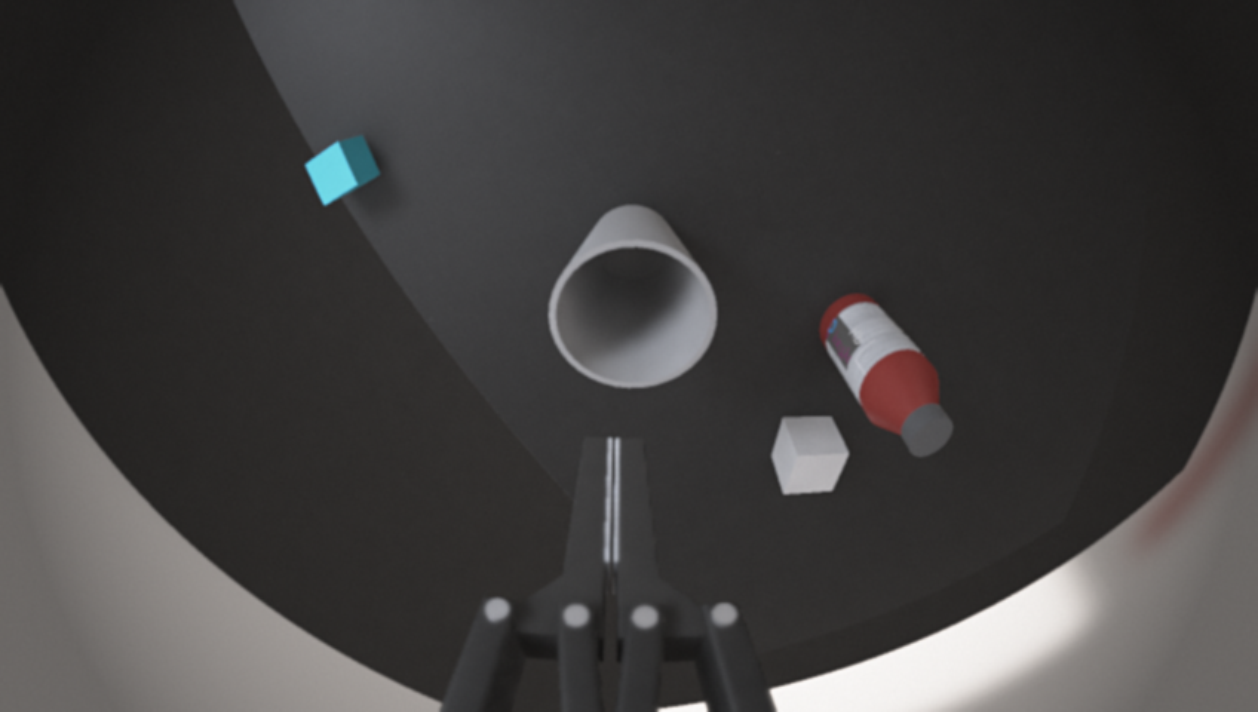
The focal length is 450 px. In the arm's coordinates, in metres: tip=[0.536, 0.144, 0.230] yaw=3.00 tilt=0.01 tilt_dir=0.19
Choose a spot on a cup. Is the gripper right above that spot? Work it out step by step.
Cup: at (632, 303)
Where the gripper would land: (623, 235)
Gap right in the image ~ 0.008 m
Gap up in the image ~ -0.034 m
Image right, in the arm's axes = (cos(yaw), sin(yaw)) = (cos(3.00), sin(3.00)) = (-0.990, 0.141)
Image up, in the arm's axes = (-sin(yaw), cos(yaw)) = (-0.141, -0.990)
Move = gap right * image right + gap up * image up = 0.008 * (-0.990, 0.141) + (-0.034) * (-0.141, -0.990) = (-0.003, 0.035) m
New position = tip + move = (0.536, 0.144) + (-0.003, 0.035) = (0.533, 0.179) m
Length of the move = sqrt((-0.003)**2 + 0.035**2) = 0.035 m
Lined up (within 0.02 m)? 0.035 >= 0.02, so no
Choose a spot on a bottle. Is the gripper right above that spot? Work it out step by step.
Bottle: at (886, 373)
Where the gripper would land: (623, 235)
Gap right in the image ~ 0.160 m
Gap up in the image ~ -0.043 m
Image right, in the arm's axes = (cos(yaw), sin(yaw)) = (cos(3.00), sin(3.00)) = (-0.990, 0.141)
Image up, in the arm's axes = (-sin(yaw), cos(yaw)) = (-0.141, -0.990)
Move = gap right * image right + gap up * image up = 0.160 * (-0.990, 0.141) + (-0.043) * (-0.141, -0.990) = (-0.152, 0.065) m
New position = tip + move = (0.536, 0.144) + (-0.152, 0.065) = (0.384, 0.209) m
Length of the move = sqrt((-0.152)**2 + 0.065**2) = 0.165 m
Lined up (within 0.02 m)? 0.165 >= 0.02, so no
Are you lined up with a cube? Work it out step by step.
Cube: at (341, 168)
Where the gripper would land: (623, 235)
Gap right in the image ~ -0.178 m
Gap up in the image ~ 0.059 m
Image right, in the arm's axes = (cos(yaw), sin(yaw)) = (cos(3.00), sin(3.00)) = (-0.990, 0.141)
Image up, in the arm's axes = (-sin(yaw), cos(yaw)) = (-0.141, -0.990)
Move = gap right * image right + gap up * image up = -0.178 * (-0.990, 0.141) + 0.059 * (-0.141, -0.990) = (0.168, -0.084) m
New position = tip + move = (0.536, 0.144) + (0.168, -0.084) = (0.704, 0.060) m
Length of the move = sqrt(0.168**2 + (-0.084)**2) = 0.188 m
Lined up (within 0.02 m)? 0.188 >= 0.02, so no
